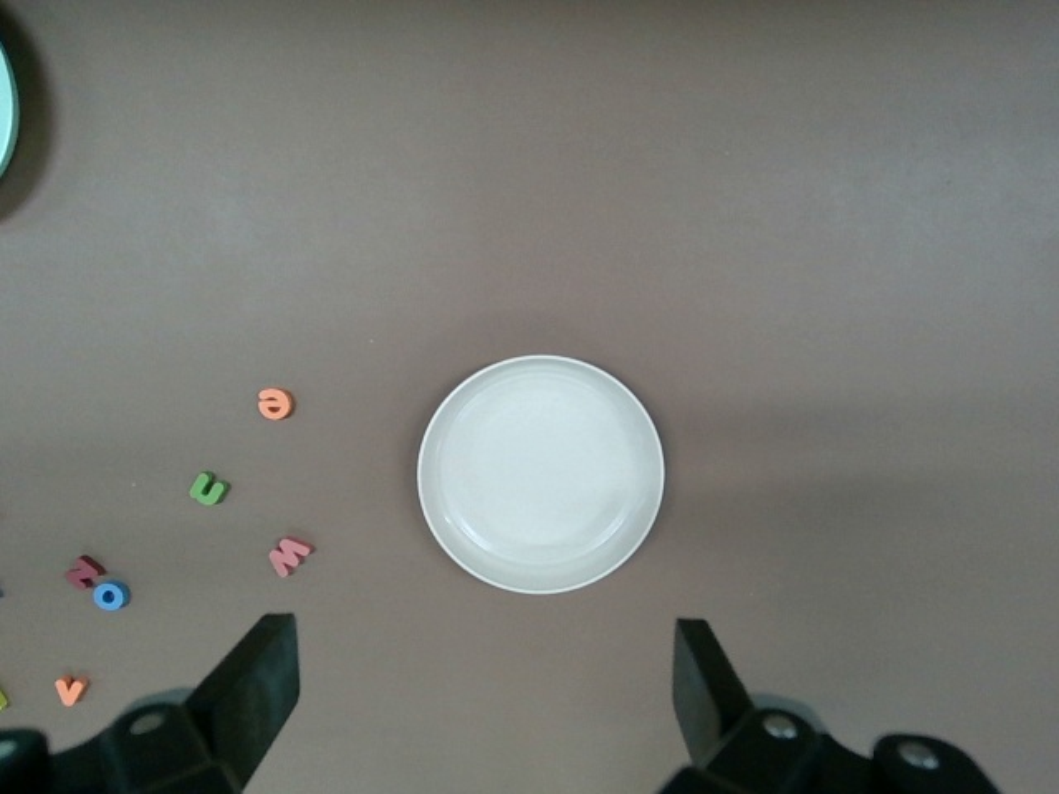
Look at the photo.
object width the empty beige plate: 0.199 meters
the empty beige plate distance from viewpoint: 0.533 meters
